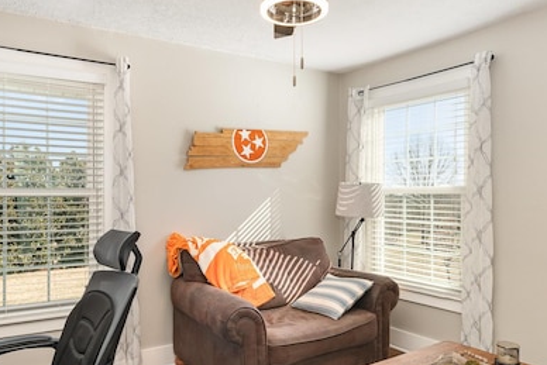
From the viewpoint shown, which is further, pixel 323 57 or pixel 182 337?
pixel 323 57

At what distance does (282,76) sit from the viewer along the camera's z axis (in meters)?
3.99

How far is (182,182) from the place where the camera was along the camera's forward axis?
133 inches

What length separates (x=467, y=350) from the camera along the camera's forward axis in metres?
2.44

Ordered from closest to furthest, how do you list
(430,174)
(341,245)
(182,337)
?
(182,337), (430,174), (341,245)

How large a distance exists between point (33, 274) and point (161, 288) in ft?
2.95

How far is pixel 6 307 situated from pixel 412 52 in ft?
11.9

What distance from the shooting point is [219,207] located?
3.56 metres

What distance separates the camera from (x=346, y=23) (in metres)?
3.10

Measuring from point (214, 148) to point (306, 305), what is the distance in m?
1.41

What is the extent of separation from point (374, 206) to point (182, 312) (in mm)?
1688

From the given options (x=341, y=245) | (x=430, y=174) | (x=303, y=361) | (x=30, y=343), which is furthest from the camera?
(x=341, y=245)

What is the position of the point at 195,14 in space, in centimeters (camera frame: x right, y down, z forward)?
(-51, -107, 290)

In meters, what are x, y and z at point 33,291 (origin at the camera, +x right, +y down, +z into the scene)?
(-1.63, 0.74, 2.78)

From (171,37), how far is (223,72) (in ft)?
1.71

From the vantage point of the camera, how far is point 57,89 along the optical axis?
298cm

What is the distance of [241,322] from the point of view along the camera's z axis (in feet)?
7.69

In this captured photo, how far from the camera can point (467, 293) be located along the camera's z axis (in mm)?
3161

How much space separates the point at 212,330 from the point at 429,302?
1894 millimetres

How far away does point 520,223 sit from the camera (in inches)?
118

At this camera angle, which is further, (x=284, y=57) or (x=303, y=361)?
(x=284, y=57)

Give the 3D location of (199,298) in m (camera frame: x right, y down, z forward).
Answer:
(-0.49, 0.76, 2.73)

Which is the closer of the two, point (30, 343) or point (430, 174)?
point (30, 343)
